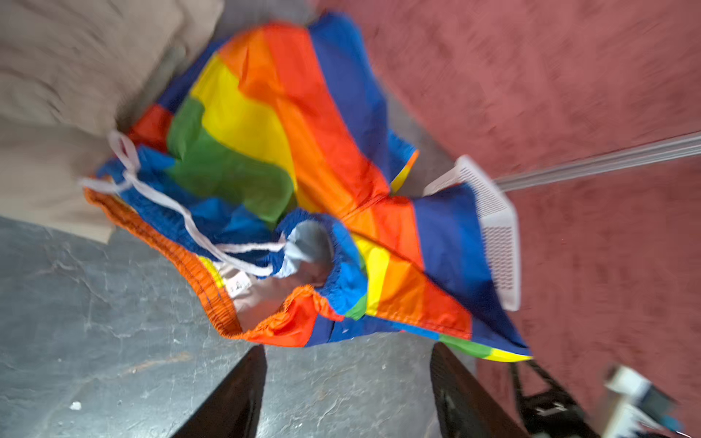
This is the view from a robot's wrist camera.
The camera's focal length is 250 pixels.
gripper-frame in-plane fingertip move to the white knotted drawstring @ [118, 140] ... 185 millimetres to the left, 50 millimetres up.
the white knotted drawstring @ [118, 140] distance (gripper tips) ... 241 millimetres.
